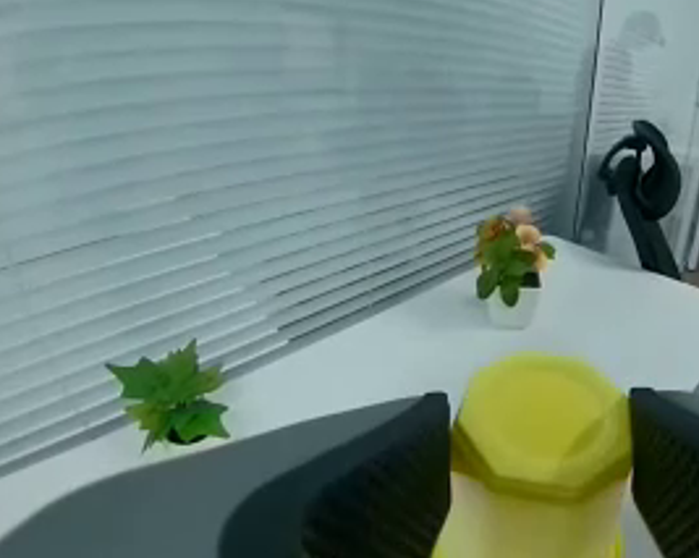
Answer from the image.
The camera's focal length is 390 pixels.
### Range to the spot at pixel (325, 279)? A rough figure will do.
517mm

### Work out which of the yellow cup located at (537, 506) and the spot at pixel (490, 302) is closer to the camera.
The yellow cup located at (537, 506)

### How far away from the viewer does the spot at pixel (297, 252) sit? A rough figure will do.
480mm

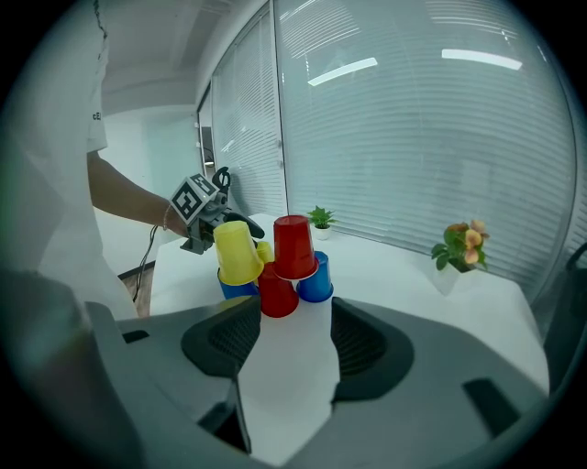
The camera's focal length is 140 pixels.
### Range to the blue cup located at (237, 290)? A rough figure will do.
201mm

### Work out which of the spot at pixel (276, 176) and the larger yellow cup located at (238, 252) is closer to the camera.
The larger yellow cup located at (238, 252)

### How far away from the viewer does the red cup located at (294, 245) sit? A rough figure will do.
174mm

